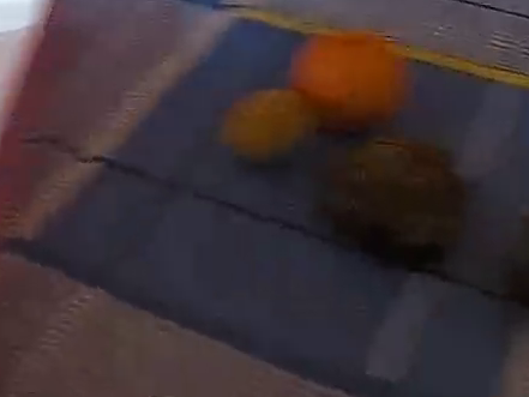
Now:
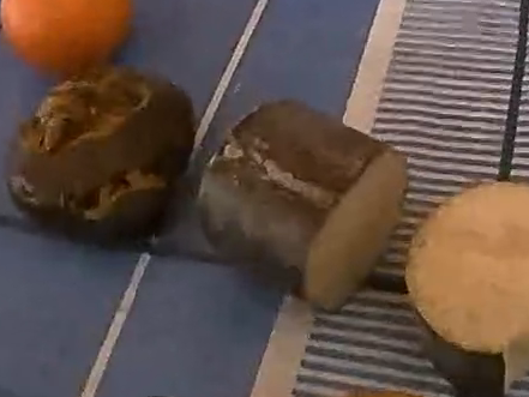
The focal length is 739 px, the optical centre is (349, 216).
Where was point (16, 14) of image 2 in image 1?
[327, 73]
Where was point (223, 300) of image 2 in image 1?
[489, 316]
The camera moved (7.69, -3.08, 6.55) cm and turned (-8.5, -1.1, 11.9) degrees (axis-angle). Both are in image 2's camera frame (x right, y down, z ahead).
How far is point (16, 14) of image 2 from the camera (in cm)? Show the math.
Match in image 1: (327, 73)
Lens distortion: too large to triangulate
Depth ≈ 18.9 cm
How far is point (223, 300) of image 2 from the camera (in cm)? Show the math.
Match in image 1: (489, 316)
Lens distortion: small
Without the rotation = (489, 316) rotated by (8.5, 1.1, -11.9) degrees = (509, 174)
Shift in x = 509 − 223 = 286 px
Pixels from centre = 509 − 349 = 160 px
Depth = (focal length × move right − pixels from centre × move ahead) ÷ shift = (739 × 7.69 − 160 × 6.55) ÷ 286 = (5682.91 − 1048) ÷ 286 = 4634.91 ÷ 286 = 16.2 cm
